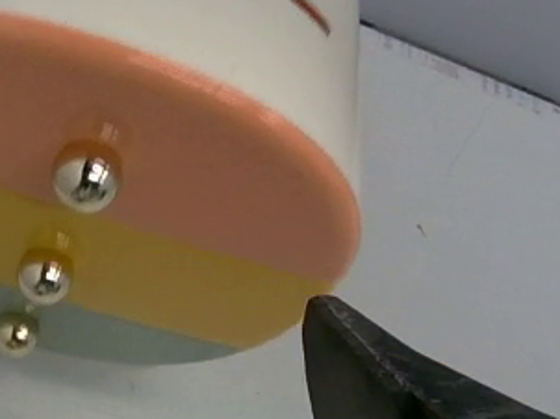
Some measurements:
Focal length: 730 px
Pixel (458, 65) has a depth from the camera of 697 millimeters.
The distance separating pixel (80, 23) and pixel (301, 219) is roughly 99 millimeters.
From the look of it, pixel (410, 314) is 528 millimeters from the camera.
The camera depth at pixel (80, 23) is 197 millimeters.
Along the camera's viewing axis, pixel (251, 228) is 258 millimeters out.
From the look of it, pixel (301, 219) is 252 millimeters from the camera.
Comparing pixel (238, 340) with pixel (553, 310), the nearer to the camera is pixel (238, 340).
The straight-line distance between pixel (458, 65) and pixel (251, 228) is 490 millimeters.
